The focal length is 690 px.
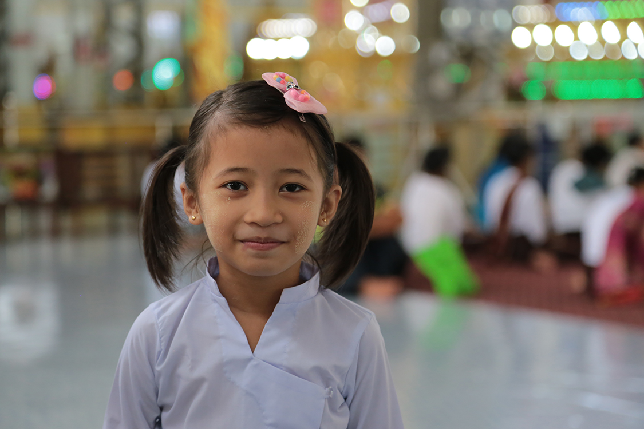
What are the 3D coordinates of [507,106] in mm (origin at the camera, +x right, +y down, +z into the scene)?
(1947, -1138, 7285)

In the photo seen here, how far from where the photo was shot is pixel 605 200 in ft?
13.0

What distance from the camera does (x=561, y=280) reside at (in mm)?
4191

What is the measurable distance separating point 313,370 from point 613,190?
4.21 meters

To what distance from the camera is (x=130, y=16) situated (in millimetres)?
9180

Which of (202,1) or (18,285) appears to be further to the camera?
(202,1)

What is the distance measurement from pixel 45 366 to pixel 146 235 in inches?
64.9

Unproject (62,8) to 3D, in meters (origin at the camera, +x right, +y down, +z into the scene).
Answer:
(-3.44, -2.73, 9.21)

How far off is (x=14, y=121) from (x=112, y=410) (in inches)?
255

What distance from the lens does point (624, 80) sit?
873cm

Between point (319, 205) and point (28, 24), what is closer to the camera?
point (319, 205)

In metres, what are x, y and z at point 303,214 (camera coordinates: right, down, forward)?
(-0.02, 0.00, 0.89)

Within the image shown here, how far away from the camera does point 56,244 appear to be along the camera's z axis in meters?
5.70

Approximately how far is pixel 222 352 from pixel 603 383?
5.83 feet

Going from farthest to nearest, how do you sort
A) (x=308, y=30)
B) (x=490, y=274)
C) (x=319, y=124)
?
(x=308, y=30)
(x=490, y=274)
(x=319, y=124)

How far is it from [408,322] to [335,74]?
20.7 feet

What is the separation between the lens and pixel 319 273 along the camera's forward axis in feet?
3.28

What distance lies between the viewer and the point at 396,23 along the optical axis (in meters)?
8.79

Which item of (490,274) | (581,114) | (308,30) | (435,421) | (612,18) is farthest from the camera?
(308,30)

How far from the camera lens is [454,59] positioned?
7.02 m

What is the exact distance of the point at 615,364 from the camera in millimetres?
2484

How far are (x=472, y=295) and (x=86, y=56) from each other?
6.86 metres

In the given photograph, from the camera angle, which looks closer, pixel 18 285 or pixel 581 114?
pixel 18 285
